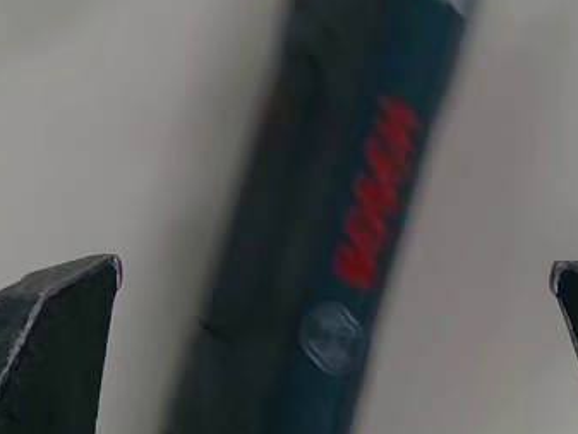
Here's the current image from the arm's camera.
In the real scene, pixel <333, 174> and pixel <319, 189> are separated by 0.4 cm, point to point.
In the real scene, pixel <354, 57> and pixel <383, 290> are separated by 4.4 cm, point to point.
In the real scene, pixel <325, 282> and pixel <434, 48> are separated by 4.9 cm, point to point.
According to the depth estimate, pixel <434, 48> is 12.7 cm from the camera.
